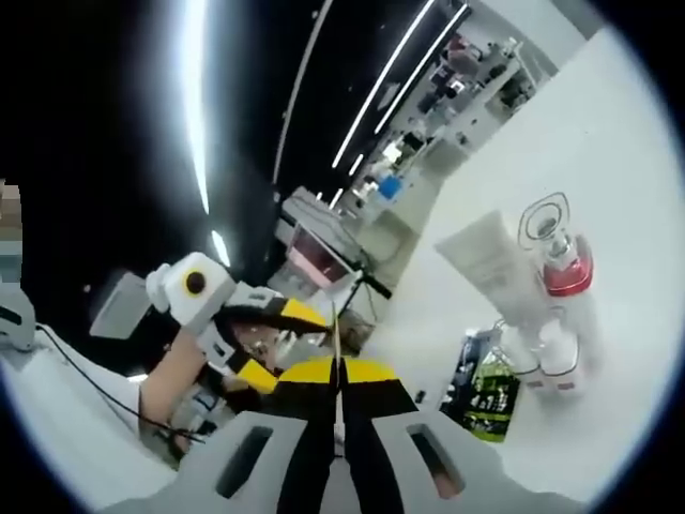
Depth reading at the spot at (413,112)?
Approximately 3.70 m.
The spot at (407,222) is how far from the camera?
Approximately 2.99 m.
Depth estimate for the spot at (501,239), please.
Approximately 0.11 m.
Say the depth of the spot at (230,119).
Approximately 2.05 m.
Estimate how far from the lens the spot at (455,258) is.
Approximately 0.15 m.
